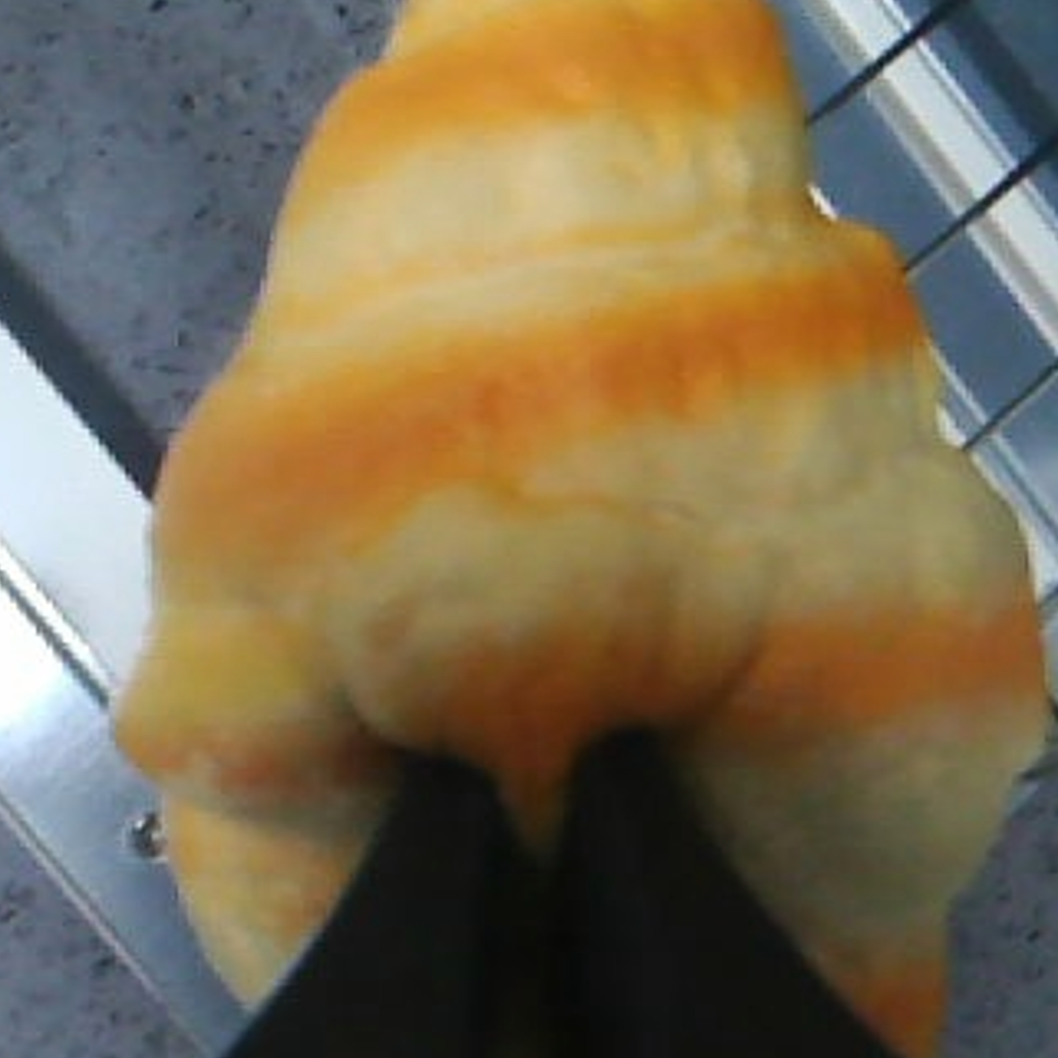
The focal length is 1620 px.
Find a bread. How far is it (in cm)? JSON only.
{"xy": [561, 453], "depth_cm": 12.1}
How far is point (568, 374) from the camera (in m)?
0.123
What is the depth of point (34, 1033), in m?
0.252
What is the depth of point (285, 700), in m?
0.122
